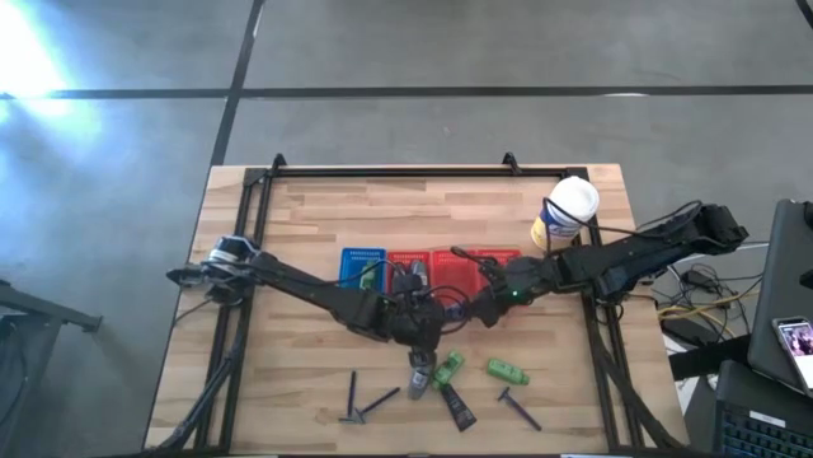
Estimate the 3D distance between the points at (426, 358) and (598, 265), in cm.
36.1
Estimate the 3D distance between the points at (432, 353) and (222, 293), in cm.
47.7
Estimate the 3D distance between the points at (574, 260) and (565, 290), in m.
0.06
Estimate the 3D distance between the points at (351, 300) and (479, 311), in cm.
24.1
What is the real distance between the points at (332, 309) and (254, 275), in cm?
13.5
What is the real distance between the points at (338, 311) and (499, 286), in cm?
32.2
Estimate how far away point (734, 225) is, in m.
0.69
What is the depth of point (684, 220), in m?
0.68
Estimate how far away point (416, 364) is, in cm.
79.4
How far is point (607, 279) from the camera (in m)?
0.90
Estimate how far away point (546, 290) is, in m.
0.76
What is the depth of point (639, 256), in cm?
69.6
